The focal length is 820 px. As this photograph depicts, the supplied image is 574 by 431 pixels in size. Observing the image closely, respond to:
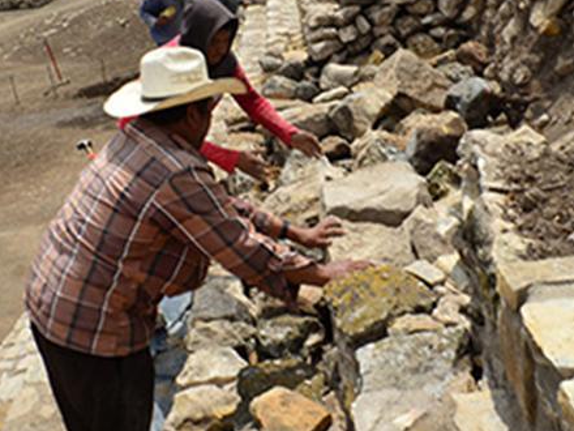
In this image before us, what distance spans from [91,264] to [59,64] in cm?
1615

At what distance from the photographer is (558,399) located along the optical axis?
2.03m

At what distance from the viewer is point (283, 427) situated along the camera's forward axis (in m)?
3.09

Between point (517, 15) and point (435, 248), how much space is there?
3.32 m

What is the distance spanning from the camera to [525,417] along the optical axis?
7.98 feet

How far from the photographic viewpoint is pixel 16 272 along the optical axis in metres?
9.13

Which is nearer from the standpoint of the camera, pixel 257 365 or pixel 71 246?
pixel 71 246

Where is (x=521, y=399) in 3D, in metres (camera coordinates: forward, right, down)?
(2.46, 0.72, 0.56)

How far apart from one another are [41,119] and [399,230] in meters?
11.3

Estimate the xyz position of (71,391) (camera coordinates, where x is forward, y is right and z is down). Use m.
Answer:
(2.99, -0.77, 0.63)

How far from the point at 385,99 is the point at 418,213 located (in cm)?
215

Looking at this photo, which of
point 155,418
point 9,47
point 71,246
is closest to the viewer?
point 71,246

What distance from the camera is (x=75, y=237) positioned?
2.75 metres

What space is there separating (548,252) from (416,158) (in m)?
2.51

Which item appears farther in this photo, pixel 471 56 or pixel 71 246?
pixel 471 56

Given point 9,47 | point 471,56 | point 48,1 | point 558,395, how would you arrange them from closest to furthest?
point 558,395 → point 471,56 → point 9,47 → point 48,1

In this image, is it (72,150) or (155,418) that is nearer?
(155,418)

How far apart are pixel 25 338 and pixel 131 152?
463 centimetres

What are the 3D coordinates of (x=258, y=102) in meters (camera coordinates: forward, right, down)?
(4.31, -0.14, -0.59)

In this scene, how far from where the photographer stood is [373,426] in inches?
105

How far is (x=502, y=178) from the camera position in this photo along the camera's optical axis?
3150mm

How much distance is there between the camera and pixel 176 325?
5045 mm

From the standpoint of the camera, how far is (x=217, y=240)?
269cm
